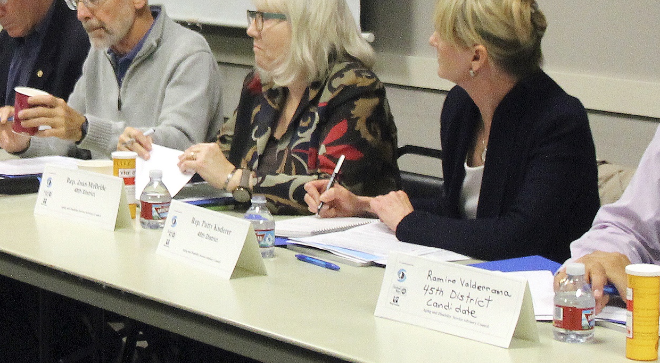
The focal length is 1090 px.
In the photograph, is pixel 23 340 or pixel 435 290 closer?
pixel 435 290

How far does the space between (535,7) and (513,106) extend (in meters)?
0.22

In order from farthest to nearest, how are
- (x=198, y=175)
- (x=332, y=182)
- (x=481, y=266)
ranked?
(x=198, y=175) → (x=332, y=182) → (x=481, y=266)

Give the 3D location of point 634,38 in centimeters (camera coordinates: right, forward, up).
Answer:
(100, 354, 48)

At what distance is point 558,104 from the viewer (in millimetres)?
2279

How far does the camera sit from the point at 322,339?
1.58 metres

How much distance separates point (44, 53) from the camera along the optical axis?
149 inches

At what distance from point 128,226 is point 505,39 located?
909 mm

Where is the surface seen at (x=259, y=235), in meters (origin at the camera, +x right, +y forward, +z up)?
(-0.14, 2.14, -0.11)

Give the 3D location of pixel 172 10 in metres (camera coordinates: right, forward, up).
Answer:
(-0.73, 5.15, 0.80)

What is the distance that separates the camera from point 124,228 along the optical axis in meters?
2.39

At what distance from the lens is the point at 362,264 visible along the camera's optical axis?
2082mm

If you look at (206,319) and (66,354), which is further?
(66,354)

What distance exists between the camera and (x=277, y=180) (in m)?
2.56

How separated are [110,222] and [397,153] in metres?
0.75

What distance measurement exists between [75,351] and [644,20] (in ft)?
6.70

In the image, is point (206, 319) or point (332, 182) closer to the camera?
point (206, 319)

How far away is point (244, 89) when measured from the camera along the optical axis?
2964mm

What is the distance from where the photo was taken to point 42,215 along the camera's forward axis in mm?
2513

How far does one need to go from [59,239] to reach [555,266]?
1009 millimetres

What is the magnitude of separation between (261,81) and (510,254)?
1.01m

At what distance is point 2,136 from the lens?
3.18m

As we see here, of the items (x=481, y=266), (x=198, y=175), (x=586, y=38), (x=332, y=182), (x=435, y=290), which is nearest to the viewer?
(x=435, y=290)
